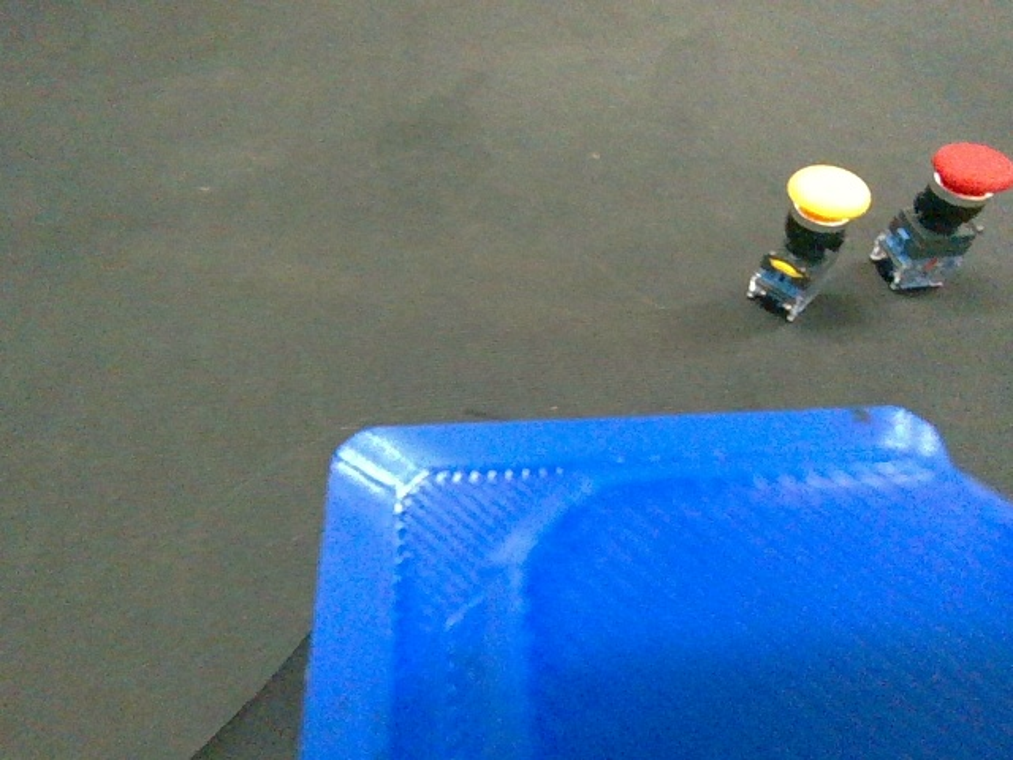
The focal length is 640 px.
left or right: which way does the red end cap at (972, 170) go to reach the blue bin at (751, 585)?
Left.
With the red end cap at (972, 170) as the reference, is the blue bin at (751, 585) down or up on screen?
Down.
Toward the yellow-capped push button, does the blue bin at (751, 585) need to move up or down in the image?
Up.
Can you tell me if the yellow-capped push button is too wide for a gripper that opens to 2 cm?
Yes.
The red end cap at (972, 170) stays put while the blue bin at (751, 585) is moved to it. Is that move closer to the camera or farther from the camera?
Farther.
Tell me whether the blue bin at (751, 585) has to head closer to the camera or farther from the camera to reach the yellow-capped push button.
Farther.
